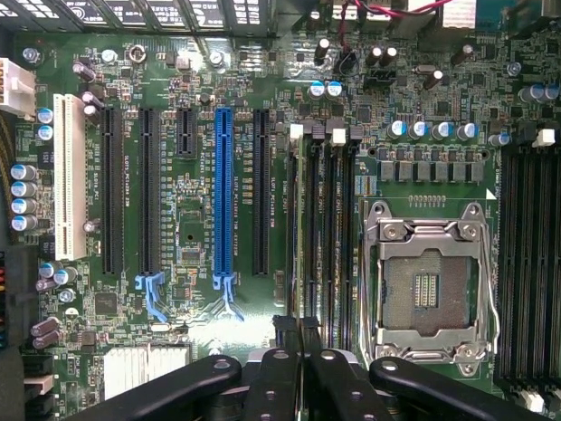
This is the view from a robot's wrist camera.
Q: quick q: the point at (38, 315) under 5 inches from the cam? Yes or no?
A: no
Q: Checking: how far is the point at (38, 315) from the empty processor socket @ (427, 277)?
A: about 8.7 inches
Q: Quick one: depth of the empty processor socket @ (427, 277)?
A: about 8.0 inches
Q: Tell me the distance between the camera and the point at (190, 86).
A: about 7.9 inches
Q: depth from camera for the point at (211, 194)
A: about 7.9 inches
